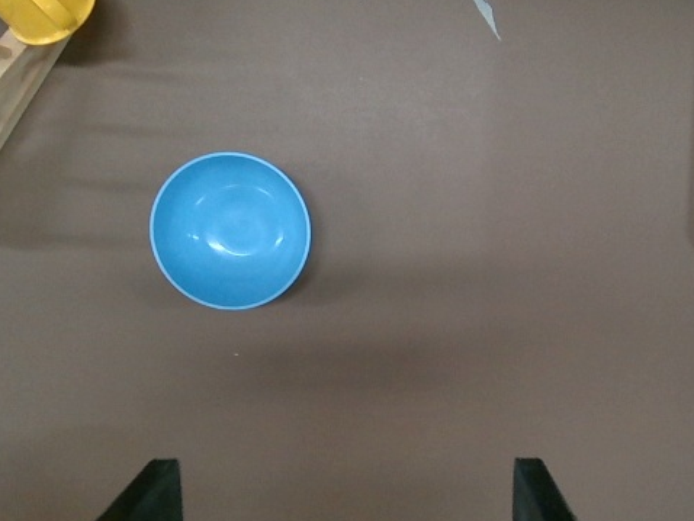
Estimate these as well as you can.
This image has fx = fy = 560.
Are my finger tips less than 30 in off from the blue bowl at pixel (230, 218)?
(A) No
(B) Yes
B
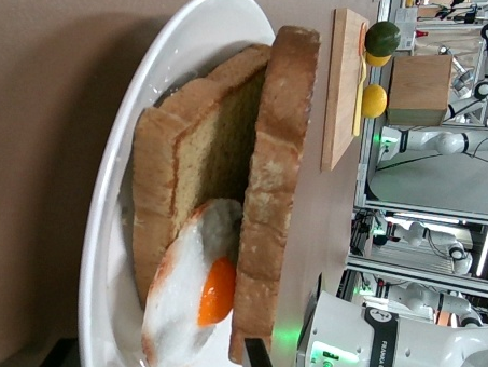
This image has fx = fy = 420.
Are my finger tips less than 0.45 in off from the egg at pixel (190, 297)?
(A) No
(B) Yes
A
